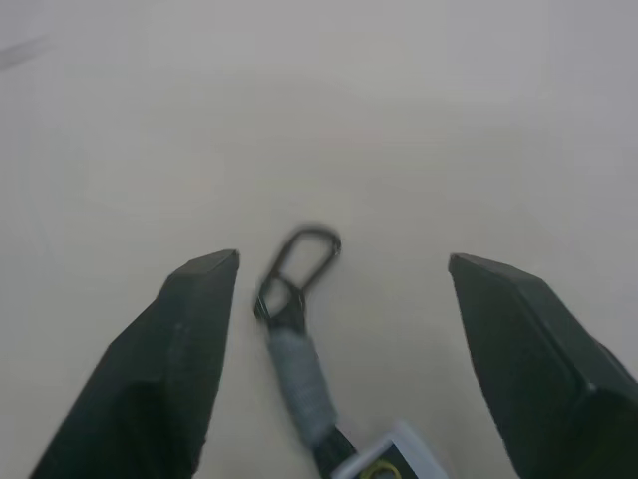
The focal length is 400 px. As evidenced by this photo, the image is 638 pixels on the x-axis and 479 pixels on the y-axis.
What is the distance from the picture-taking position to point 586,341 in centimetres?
6.1

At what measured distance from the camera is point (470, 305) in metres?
0.09

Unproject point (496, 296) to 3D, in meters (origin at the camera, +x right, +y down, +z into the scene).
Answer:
(0.035, 0.011, 0.077)

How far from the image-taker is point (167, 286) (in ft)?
0.24

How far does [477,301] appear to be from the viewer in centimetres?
8.6

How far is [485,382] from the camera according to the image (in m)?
0.08

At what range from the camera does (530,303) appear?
68 mm

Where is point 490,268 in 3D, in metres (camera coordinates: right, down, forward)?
(0.036, 0.006, 0.082)

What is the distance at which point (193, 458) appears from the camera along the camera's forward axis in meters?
0.07

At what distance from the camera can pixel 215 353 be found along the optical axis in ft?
0.26

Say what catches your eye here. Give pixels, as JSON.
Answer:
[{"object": "black clip lanyard", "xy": [297, 300]}]
